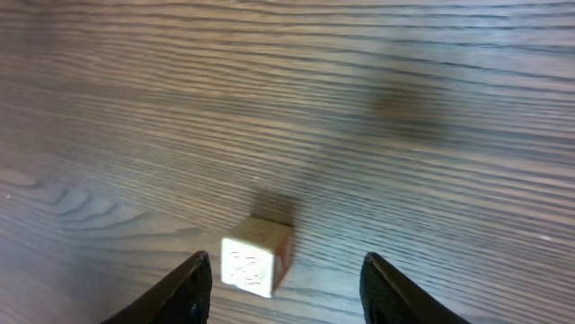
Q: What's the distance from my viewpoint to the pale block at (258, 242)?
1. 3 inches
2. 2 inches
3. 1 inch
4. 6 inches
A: 4. 6 inches
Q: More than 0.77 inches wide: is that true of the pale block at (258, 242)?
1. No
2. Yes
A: 2. Yes
